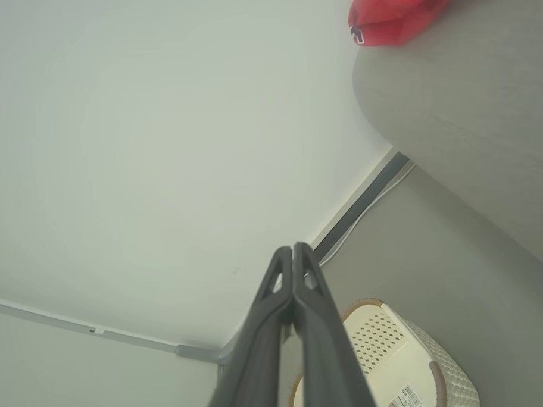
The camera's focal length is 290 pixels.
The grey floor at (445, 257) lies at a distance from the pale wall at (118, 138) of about 733 millimetres.
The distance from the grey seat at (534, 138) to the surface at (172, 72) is 616 millimetres.
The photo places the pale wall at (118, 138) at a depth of 669 millimetres.
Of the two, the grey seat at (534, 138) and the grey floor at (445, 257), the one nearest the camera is the grey seat.
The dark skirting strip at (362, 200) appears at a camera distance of 829 millimetres.
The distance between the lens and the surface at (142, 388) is 846 millimetres.
